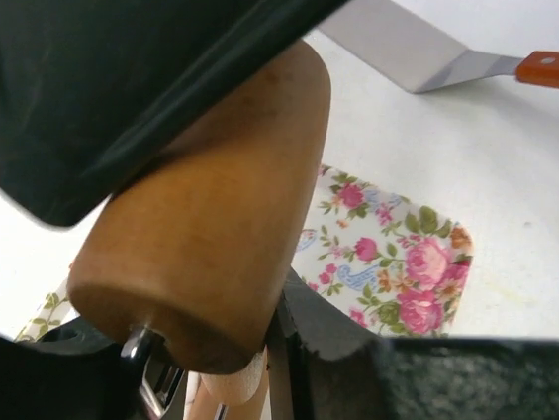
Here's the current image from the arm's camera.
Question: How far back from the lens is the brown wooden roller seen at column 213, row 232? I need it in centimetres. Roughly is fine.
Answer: 6 cm

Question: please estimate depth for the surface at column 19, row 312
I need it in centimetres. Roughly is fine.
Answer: 26 cm

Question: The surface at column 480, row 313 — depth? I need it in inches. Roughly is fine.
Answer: 10 in

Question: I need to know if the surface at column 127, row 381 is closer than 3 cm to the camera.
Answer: no

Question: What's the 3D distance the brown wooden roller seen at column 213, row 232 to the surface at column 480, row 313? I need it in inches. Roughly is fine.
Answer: 10 in

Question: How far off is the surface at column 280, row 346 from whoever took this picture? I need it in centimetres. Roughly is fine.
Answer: 8 cm

